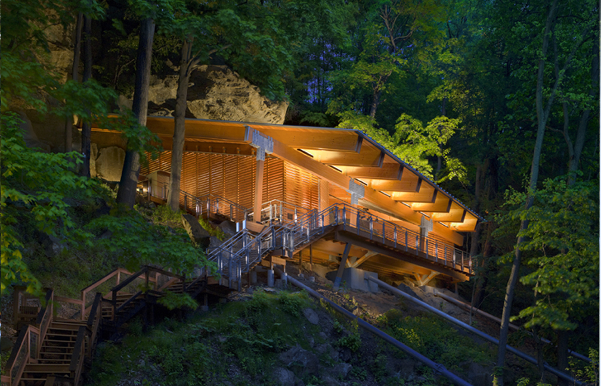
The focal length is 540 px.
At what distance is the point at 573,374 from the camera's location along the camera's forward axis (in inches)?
642

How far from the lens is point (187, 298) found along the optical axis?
37.3ft

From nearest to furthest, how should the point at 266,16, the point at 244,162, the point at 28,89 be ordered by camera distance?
the point at 28,89
the point at 266,16
the point at 244,162

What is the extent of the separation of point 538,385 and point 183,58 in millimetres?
17046

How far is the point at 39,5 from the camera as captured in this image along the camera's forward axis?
1121cm

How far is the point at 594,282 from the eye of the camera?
14.6 meters

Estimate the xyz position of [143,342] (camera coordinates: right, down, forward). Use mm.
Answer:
(-3274, 3124, 11164)

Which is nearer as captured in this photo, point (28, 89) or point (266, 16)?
point (28, 89)

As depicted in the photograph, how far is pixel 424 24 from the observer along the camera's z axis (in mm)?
32750

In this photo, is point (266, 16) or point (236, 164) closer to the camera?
point (266, 16)

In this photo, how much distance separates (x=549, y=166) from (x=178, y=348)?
2149 centimetres

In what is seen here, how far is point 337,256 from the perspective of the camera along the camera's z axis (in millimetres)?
21781

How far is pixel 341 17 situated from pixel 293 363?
21343 mm

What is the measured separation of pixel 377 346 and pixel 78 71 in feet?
55.0

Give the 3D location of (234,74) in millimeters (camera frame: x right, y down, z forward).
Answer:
(-3017, -5370, 24312)

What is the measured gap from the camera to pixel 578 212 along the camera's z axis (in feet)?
52.3

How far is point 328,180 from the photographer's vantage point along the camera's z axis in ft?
76.6

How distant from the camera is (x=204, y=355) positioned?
11602 mm

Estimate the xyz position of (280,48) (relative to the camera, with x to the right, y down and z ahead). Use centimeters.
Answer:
(-73, -528, 1958)

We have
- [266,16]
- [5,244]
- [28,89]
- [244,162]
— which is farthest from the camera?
[244,162]

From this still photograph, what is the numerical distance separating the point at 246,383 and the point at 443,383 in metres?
6.14

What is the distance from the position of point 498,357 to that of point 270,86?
13691mm

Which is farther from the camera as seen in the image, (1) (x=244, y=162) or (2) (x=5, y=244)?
(1) (x=244, y=162)
